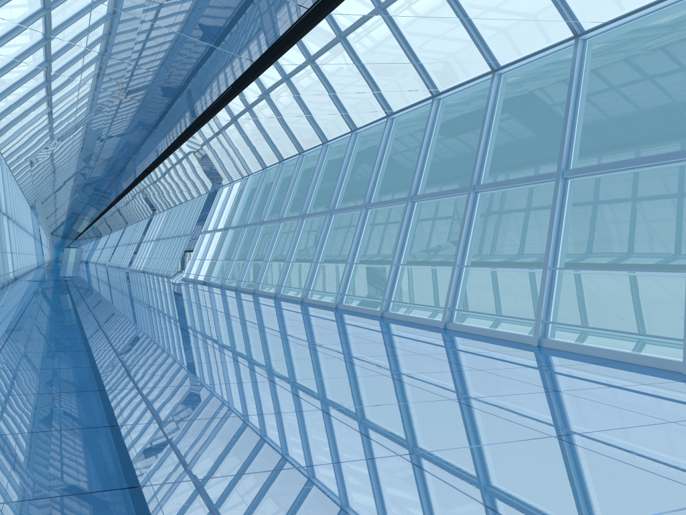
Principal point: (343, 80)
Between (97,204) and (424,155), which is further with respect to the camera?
(97,204)

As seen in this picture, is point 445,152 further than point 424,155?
Yes

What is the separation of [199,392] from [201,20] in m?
4.34

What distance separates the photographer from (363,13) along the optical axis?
649cm

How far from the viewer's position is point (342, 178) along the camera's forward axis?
15.4 metres

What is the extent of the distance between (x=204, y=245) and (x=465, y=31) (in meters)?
18.8

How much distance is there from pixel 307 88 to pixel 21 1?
4.50 meters

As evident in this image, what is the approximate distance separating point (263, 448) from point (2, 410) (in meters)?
1.71

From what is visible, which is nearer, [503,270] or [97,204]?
[97,204]

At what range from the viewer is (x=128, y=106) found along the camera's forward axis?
37.9ft

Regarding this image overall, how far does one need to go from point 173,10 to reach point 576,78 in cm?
601

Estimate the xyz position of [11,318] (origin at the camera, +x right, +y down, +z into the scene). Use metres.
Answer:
(-4.82, 3.45, 8.24)

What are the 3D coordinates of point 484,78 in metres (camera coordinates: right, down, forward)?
(2.76, -0.05, 11.04)

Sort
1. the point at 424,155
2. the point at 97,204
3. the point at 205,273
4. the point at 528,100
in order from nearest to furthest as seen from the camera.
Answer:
the point at 424,155
the point at 205,273
the point at 97,204
the point at 528,100

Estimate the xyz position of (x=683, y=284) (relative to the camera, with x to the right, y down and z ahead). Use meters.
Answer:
(30.58, 18.30, 50.92)

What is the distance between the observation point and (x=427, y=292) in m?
38.9

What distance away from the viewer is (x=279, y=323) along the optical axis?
8760mm

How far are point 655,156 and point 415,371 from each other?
395 cm

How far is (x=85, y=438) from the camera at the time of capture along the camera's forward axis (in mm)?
2881

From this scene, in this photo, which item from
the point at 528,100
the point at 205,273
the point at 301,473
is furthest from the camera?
the point at 528,100

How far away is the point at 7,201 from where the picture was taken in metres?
22.1

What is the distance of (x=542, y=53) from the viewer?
383 inches

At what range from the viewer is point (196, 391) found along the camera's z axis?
402 cm
